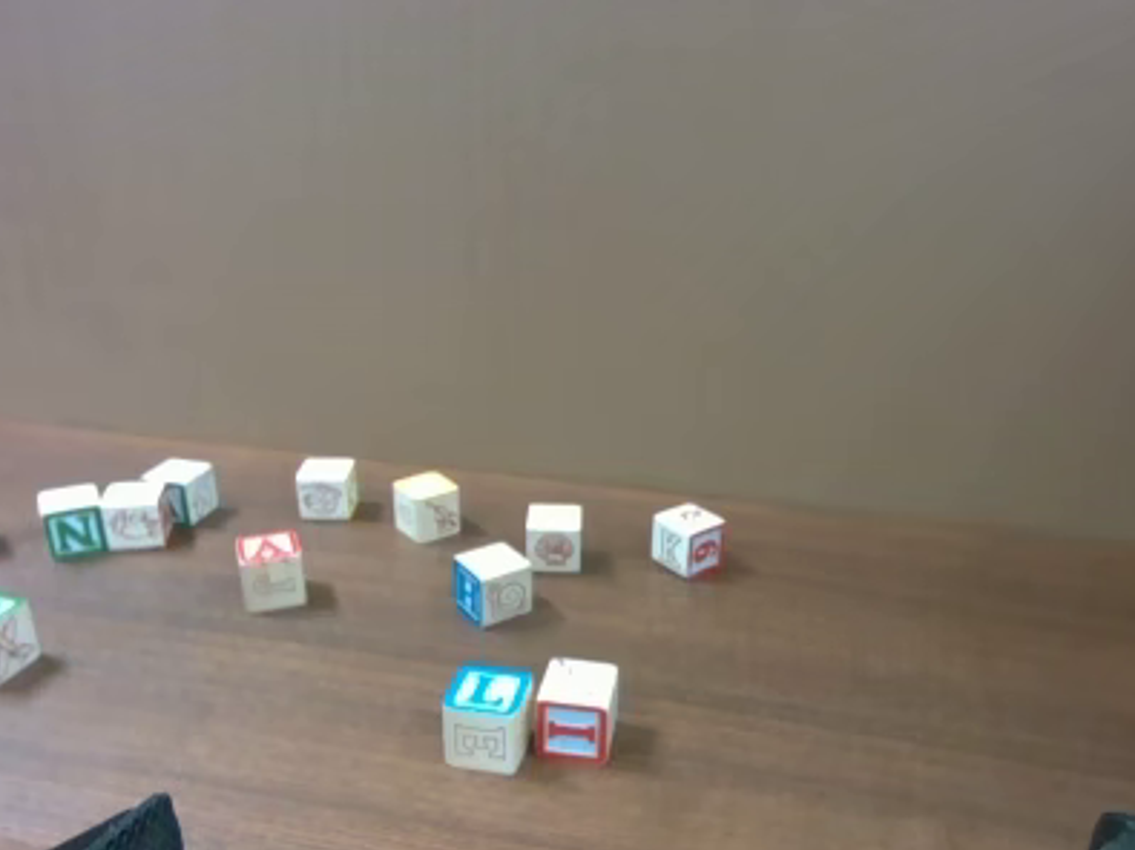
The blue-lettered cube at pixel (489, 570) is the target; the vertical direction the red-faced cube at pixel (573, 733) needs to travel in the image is up.
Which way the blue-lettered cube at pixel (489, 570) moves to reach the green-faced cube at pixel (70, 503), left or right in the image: left.
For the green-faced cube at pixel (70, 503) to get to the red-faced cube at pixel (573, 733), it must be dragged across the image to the right.
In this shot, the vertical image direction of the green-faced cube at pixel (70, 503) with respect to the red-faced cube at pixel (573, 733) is up.
